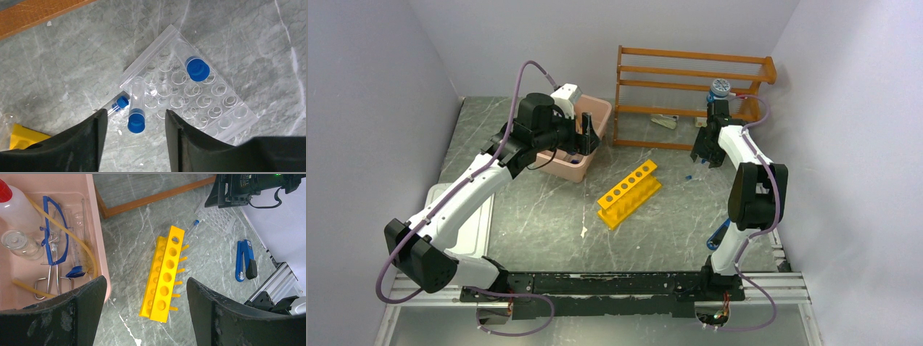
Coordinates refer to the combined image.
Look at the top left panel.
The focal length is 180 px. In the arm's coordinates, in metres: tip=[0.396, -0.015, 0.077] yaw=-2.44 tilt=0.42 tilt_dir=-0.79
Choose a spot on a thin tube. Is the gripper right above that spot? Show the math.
Thin tube: at (119, 103)
Going straight down, the gripper lands at: (136, 113)
Error right in the image ≈ -0.024 m
Error up in the image ≈ -0.024 m, after correcting for the viewing angle (in raw pixels, the point is above the landing spot)
Image right, in the arm's axes = (cos(yaw), sin(yaw)) = (cos(-2.44), sin(-2.44)) = (-0.764, -0.645)
Image up, in the arm's axes = (-sin(yaw), cos(yaw)) = (0.645, -0.764)
Move = error right · image right + error up · image up = -0.024 · (-0.764, -0.645) + (-0.024) · (0.645, -0.764) = (0.003, 0.034) m
Goal = tip + move = (0.396, -0.015) + (0.003, 0.034) = (0.399, 0.019) m
Distance to move = √(0.003² + 0.034²) = 0.034 m
Lined up (within 0.02 m)? 0.034 ≥ 0.02, so no
